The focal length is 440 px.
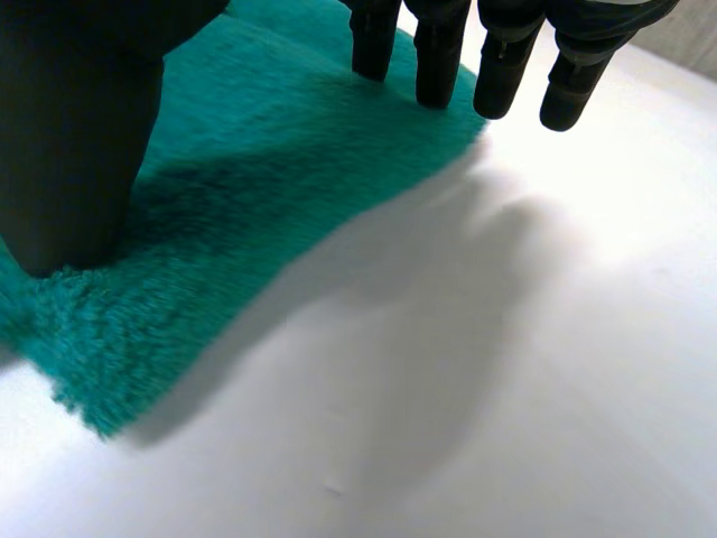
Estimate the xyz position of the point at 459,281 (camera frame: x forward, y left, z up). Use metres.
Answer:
(0.156, -0.037, -0.006)

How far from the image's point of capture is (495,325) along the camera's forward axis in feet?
0.472

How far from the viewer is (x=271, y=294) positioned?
13.6 cm

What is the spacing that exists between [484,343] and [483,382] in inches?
0.58

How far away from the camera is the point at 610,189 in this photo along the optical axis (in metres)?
0.228

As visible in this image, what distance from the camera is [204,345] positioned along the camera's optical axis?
0.120m

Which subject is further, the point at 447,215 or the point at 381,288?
the point at 447,215

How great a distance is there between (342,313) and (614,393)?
8.6 cm

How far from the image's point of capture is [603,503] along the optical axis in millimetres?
108

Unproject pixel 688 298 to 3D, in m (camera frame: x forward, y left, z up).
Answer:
(0.175, -0.134, -0.013)

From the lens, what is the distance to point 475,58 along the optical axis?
346 mm

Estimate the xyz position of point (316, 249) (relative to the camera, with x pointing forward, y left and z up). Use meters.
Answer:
(0.153, 0.013, 0.005)

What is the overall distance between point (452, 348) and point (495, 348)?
1.5 centimetres

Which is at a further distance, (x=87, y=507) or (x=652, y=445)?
(x=652, y=445)

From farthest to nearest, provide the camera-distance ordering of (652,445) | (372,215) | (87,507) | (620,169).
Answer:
(620,169) > (372,215) > (652,445) > (87,507)

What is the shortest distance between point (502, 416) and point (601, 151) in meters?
0.206

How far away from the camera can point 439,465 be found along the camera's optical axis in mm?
107

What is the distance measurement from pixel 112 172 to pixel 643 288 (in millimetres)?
192

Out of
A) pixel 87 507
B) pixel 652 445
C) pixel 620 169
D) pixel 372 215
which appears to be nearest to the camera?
pixel 87 507

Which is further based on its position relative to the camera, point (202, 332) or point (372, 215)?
point (372, 215)

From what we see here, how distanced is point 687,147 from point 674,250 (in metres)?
0.149

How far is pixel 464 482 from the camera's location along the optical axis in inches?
4.16

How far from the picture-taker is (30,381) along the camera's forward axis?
4.19 inches
